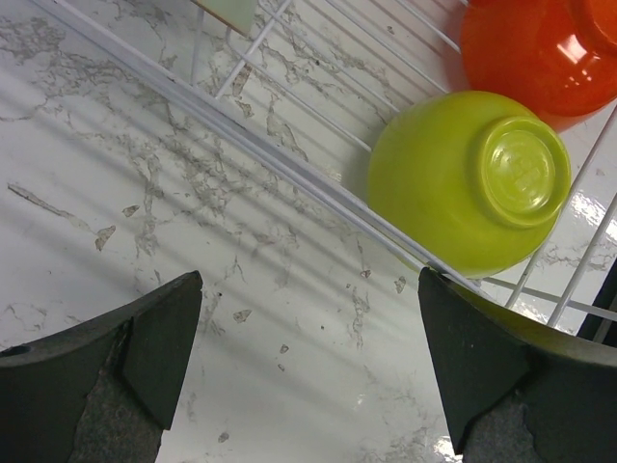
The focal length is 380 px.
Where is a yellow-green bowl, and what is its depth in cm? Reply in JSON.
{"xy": [469, 173], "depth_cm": 17.0}
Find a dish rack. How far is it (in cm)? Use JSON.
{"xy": [352, 124], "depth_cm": 24.6}
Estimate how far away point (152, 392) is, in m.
0.10
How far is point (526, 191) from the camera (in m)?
0.17
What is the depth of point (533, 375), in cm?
7.2
